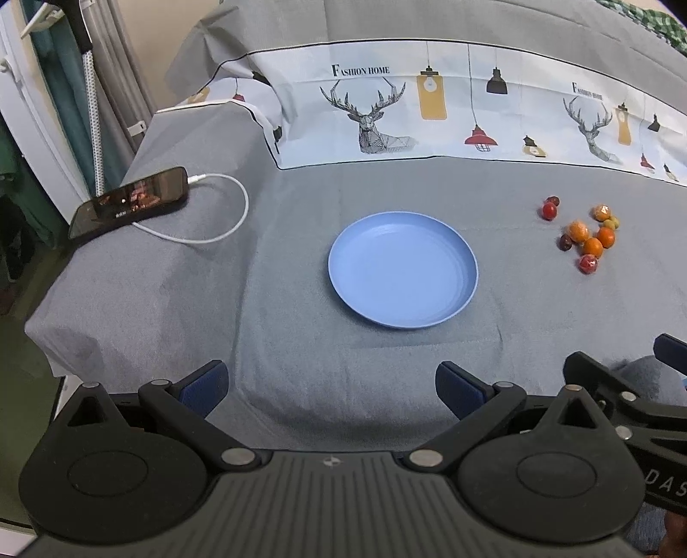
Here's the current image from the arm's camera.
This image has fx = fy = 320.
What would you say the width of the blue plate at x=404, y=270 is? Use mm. about 203 mm
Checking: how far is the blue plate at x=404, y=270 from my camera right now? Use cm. about 43.3 cm
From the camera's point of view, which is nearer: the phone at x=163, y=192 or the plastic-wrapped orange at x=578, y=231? the phone
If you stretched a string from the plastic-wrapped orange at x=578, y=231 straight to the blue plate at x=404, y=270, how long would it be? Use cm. about 32.4 cm
